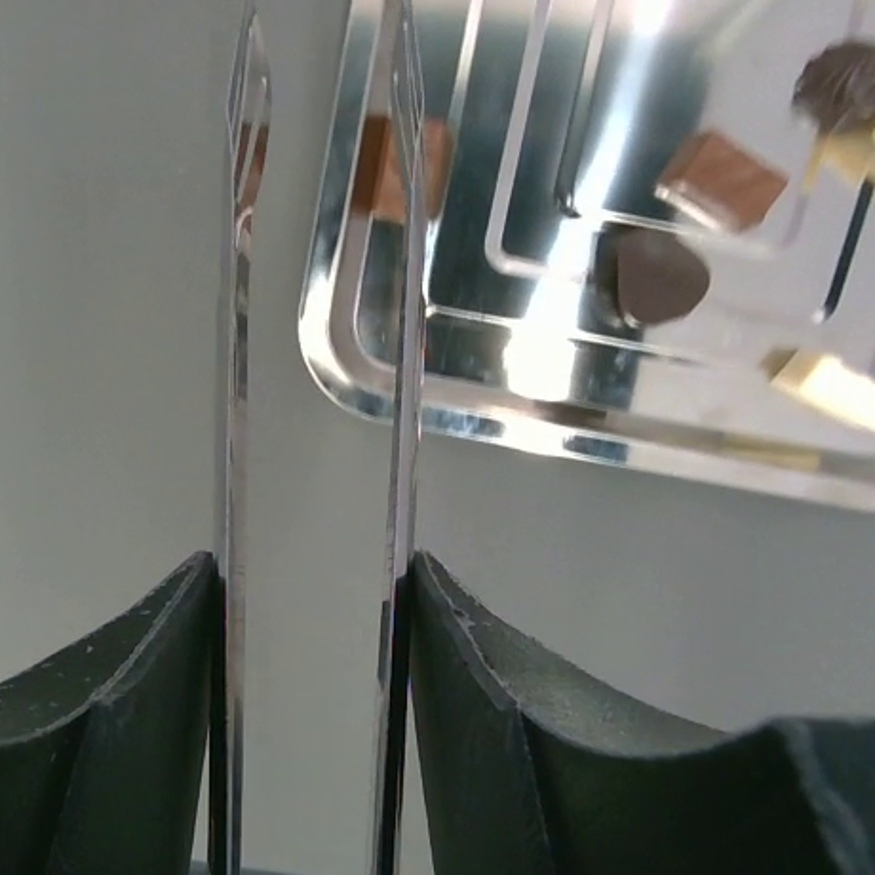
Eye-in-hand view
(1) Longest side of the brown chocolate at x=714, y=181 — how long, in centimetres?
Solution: 3.7 cm
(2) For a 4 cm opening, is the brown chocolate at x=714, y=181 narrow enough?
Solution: Yes
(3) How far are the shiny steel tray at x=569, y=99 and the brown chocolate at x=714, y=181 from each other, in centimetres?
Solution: 5.8 cm
